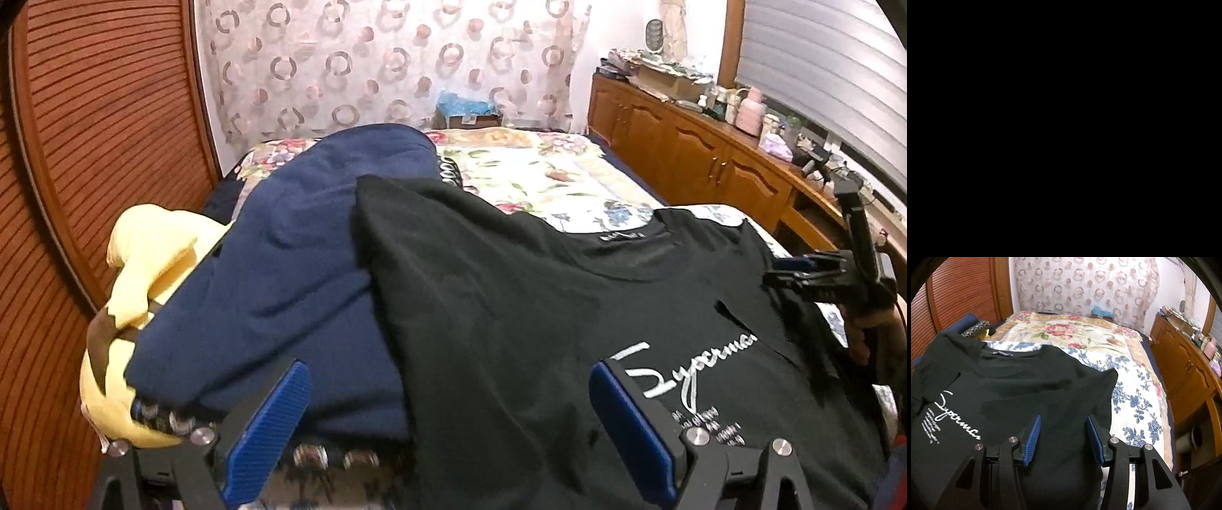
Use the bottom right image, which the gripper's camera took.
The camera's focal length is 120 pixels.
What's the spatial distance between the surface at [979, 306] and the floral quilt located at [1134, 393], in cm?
129.4
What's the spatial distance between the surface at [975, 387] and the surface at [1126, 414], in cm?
25.0
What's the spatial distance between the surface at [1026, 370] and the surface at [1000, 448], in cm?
14.8
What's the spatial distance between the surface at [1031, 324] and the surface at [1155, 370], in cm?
112.2
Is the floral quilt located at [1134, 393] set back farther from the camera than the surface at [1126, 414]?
Yes.
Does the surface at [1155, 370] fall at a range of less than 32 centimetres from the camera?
No.
